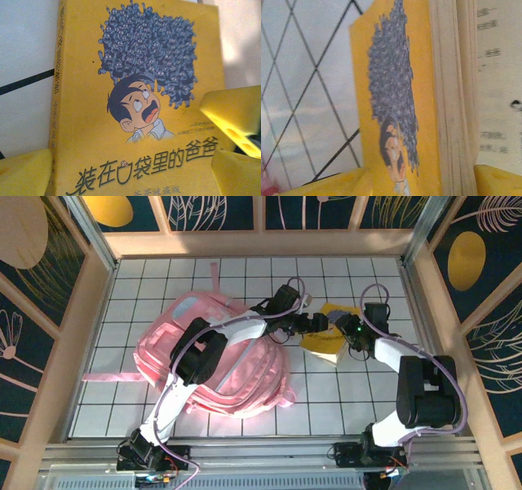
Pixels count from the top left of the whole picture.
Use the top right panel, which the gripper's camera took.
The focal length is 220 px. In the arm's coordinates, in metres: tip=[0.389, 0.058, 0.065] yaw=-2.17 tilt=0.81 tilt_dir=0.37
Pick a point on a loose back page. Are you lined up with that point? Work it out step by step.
Loose back page: at (509, 74)
Spot straight below the gripper: (421, 177)
Offset right in the image ~ 0.020 m
Offset up in the image ~ 0.045 m
Image right, in the arm's axes = (cos(yaw), sin(yaw)) = (cos(-2.17), sin(-2.17)) = (-0.564, -0.826)
Image up, in the arm's axes = (-sin(yaw), cos(yaw)) = (0.826, -0.564)
Move = offset right * image right + offset up * image up = 0.020 * (-0.564, -0.826) + 0.045 * (0.826, -0.564) = (0.026, -0.042) m
Target = tip + move = (0.389, 0.058) + (0.026, -0.042) = (0.415, 0.016) m
Length of the move = sqrt(0.026**2 + (-0.042)**2) = 0.049 m
Lined up (within 0.02 m)? 0.049 >= 0.02, so no
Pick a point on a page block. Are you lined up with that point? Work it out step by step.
Page block: at (452, 101)
Spot straight below the gripper: (421, 177)
Offset right in the image ~ 0.018 m
Offset up in the image ~ 0.033 m
Image right, in the arm's axes = (cos(yaw), sin(yaw)) = (cos(-2.17), sin(-2.17)) = (-0.564, -0.826)
Image up, in the arm's axes = (-sin(yaw), cos(yaw)) = (0.826, -0.564)
Move = offset right * image right + offset up * image up = 0.018 * (-0.564, -0.826) + 0.033 * (0.826, -0.564) = (0.017, -0.033) m
Target = tip + move = (0.389, 0.058) + (0.017, -0.033) = (0.406, 0.025) m
Length of the move = sqrt(0.017**2 + (-0.033)**2) = 0.037 m
Lined up (within 0.02 m)? 0.037 >= 0.02, so no
